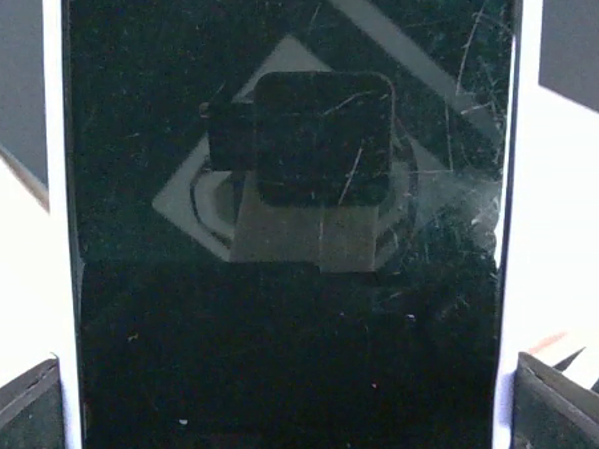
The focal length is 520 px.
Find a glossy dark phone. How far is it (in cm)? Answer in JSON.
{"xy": [288, 49], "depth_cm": 7.9}
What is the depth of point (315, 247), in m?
0.081
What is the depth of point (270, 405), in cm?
8.4
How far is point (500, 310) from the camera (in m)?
0.082
